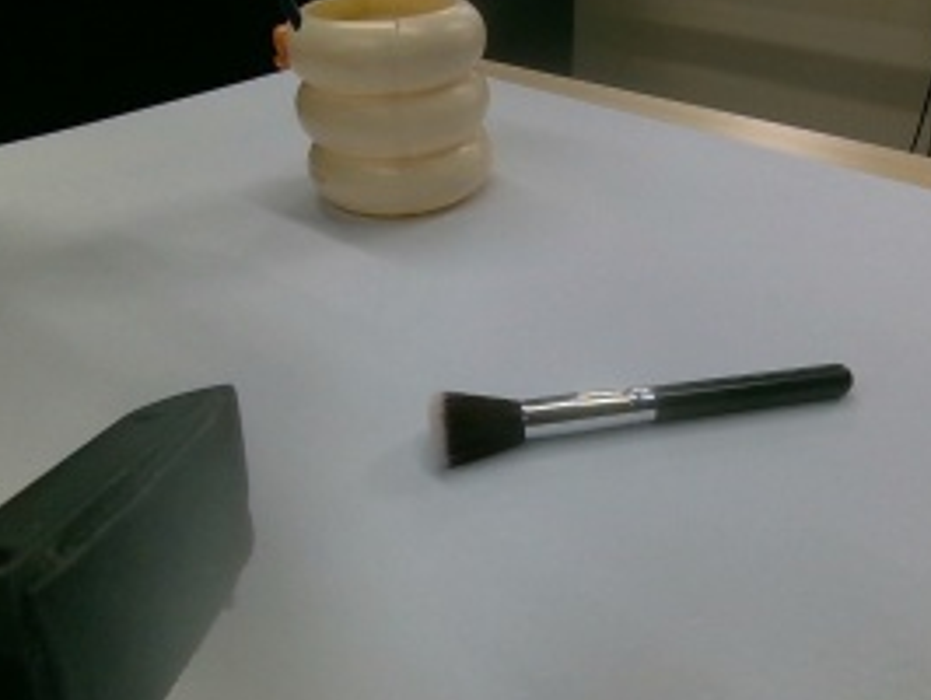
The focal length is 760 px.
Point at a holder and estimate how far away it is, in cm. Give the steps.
Position in the image: (390, 99)
Edge pixels: (295, 108), (487, 96)
Apparent span = √((487 - 295)² + (108 - 96)²) = 192 px
True span ≈ 9.8 cm
Distance = focal length · true span / apparent span = 760 · 9.8 / 192 = 38.8 cm
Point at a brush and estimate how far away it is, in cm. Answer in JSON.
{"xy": [642, 407], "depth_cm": 25.9}
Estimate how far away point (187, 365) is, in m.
0.30
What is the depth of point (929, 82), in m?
1.35
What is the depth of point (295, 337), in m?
0.32
